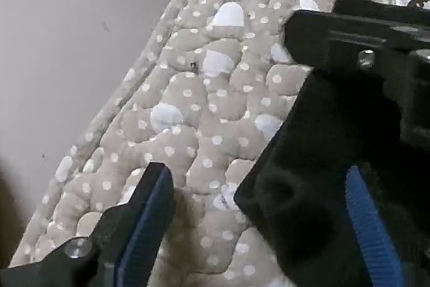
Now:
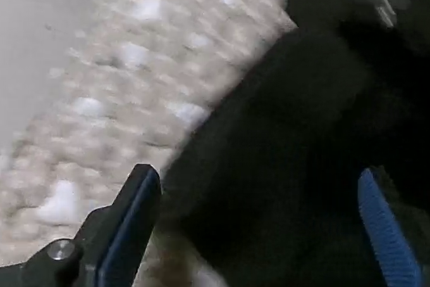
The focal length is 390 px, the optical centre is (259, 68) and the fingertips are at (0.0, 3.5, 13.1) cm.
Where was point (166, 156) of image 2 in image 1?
[245, 167]
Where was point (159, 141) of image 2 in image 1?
[237, 152]
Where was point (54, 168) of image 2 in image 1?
[127, 174]
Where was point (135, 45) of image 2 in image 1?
[213, 52]
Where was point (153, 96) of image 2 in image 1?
[233, 105]
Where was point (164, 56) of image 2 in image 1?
[244, 64]
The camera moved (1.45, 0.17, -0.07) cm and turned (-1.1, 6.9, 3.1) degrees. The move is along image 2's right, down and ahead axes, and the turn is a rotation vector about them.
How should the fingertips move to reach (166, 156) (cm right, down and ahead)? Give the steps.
In image 1: (245, 167)
Lens distortion: too large to triangulate
Estimated depth ≈ 13.6 cm
Right of the camera ≈ -3.4 cm
Down from the camera ≈ 3.2 cm
Offset = (right, down, depth) − fingertips = (-3.4, 3.2, 13.6) − (0.0, 3.5, 13.1) = (-3.4, -0.3, 0.5) cm
Is that point where the fingertips would close? maybe
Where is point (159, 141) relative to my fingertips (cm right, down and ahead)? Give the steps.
In image 1: (237, 152)
Lens distortion: too large to triangulate
Estimated depth ≈ 13.8 cm
Right of the camera ≈ -3.7 cm
Down from the camera ≈ 2.7 cm
Offset = (right, down, depth) − fingertips = (-3.7, 2.7, 13.8) − (0.0, 3.5, 13.1) = (-3.7, -0.8, 0.7) cm
Is that point where the fingertips would close? maybe
